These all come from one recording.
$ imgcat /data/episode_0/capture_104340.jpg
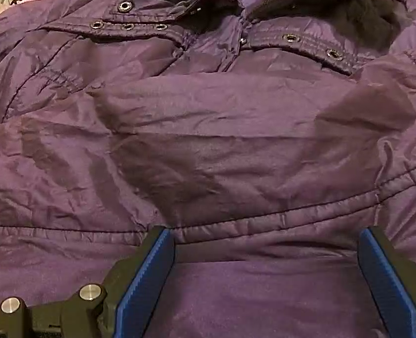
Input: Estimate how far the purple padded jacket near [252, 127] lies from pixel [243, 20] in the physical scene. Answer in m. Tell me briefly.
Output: Around 0.120m, point to point.
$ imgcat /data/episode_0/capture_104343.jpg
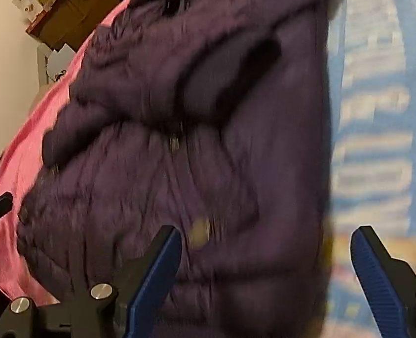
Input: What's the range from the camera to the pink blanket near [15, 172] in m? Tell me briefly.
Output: 0.542m or so.
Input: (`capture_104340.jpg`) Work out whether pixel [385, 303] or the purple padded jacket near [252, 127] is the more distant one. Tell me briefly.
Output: I think the purple padded jacket near [252, 127].
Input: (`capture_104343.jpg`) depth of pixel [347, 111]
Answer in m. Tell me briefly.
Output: It's 0.176m away.
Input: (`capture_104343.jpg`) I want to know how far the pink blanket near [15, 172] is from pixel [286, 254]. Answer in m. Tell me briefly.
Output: Best guess: 0.602m.
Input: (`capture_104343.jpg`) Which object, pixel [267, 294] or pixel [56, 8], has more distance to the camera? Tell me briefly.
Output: Pixel [56, 8] is more distant.
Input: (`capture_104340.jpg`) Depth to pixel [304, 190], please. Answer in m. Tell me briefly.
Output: Somewhere near 0.109m.
